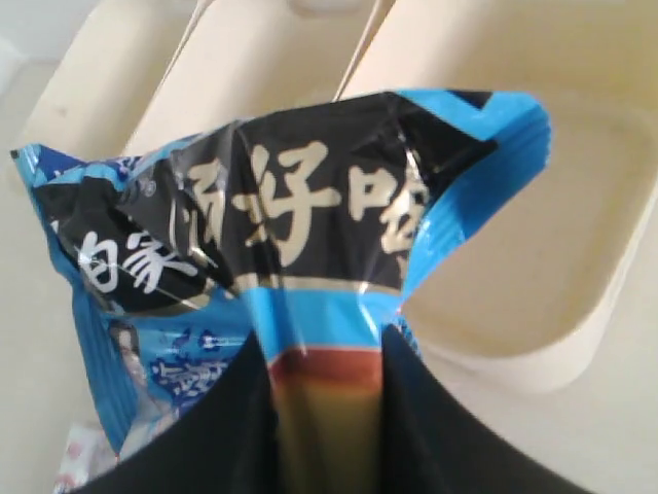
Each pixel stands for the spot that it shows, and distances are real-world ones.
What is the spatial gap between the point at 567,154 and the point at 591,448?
21.0 centimetres

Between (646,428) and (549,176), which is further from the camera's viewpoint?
(549,176)

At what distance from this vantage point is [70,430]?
18.70 inches

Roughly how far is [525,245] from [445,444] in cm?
33.7

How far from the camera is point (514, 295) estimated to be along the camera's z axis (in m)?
0.369

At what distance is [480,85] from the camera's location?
42.2cm

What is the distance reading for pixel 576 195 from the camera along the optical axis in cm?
38.0

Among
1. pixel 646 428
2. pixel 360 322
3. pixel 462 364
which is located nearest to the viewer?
pixel 360 322

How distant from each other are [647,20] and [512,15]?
0.283 feet

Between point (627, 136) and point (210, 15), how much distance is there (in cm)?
35.5

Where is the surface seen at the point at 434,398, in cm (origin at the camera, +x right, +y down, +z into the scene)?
(1.8, 2.9, 8.5)

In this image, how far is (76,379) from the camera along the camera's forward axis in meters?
0.514

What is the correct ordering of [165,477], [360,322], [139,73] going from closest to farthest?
[165,477]
[360,322]
[139,73]

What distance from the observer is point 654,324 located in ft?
1.059

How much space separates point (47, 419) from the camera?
506 millimetres

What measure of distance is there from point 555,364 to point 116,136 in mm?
504

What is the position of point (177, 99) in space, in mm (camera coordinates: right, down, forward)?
(-131, -110, 445)

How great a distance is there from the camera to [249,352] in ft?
0.327

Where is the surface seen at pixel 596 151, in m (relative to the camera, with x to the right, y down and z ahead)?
(0.203, -0.055, 0.386)

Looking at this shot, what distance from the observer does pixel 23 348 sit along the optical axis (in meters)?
0.575

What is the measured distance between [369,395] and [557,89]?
0.378 m

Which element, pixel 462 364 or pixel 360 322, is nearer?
pixel 360 322

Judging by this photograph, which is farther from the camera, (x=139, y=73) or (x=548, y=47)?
(x=139, y=73)
